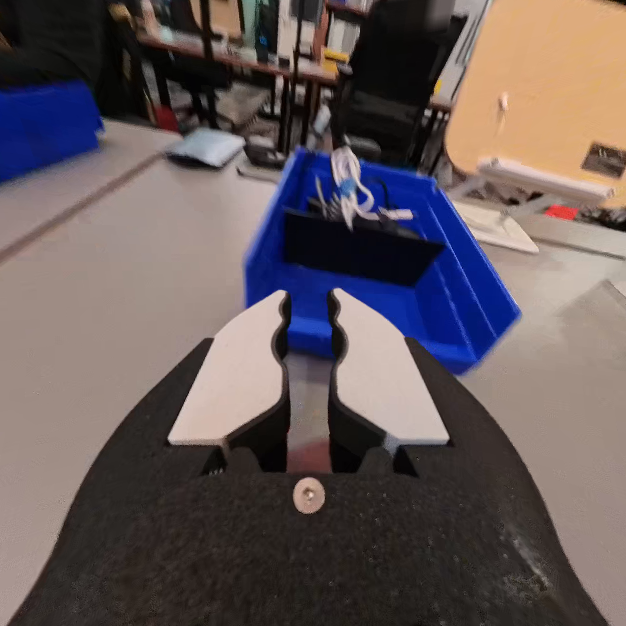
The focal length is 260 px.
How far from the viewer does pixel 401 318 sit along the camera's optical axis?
0.318 metres

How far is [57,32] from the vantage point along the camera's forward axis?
56.2cm

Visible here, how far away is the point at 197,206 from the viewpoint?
41.6 cm

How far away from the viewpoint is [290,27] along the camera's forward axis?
391.3cm

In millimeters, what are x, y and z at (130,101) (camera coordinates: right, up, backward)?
(-607, 702, -873)

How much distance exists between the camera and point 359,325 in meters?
0.100

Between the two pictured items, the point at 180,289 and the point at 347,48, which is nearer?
the point at 180,289

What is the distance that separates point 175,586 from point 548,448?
1.051 feet

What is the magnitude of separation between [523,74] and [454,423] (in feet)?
1.832

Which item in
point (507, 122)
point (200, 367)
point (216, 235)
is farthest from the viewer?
point (507, 122)

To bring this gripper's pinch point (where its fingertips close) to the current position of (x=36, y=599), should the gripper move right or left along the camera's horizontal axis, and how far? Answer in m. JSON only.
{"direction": "left", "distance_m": 0.041}

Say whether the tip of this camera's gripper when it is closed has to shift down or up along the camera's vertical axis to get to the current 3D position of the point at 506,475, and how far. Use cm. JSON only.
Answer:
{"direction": "down", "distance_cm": 4.4}

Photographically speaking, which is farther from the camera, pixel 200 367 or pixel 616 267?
pixel 616 267

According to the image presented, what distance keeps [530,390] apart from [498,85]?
431mm

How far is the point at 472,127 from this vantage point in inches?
15.74

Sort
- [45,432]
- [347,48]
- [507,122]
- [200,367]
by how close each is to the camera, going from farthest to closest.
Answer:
1. [347,48]
2. [507,122]
3. [45,432]
4. [200,367]

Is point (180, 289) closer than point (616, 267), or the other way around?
point (180, 289)

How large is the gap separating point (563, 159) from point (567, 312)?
0.783ft

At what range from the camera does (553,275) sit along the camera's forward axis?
1.543 ft

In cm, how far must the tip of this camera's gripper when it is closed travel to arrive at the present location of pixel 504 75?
49.8

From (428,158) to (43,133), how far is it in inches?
99.62

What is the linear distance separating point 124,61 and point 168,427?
1.255 metres

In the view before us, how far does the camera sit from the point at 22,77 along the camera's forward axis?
0.505m

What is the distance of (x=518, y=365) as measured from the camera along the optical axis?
0.305 meters

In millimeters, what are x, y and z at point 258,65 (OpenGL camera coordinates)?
(-360, 1628, -1729)

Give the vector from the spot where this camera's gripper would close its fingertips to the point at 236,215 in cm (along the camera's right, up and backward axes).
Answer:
(-12.0, 14.5, -27.5)

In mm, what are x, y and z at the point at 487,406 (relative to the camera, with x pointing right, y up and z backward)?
(173, -93, -259)
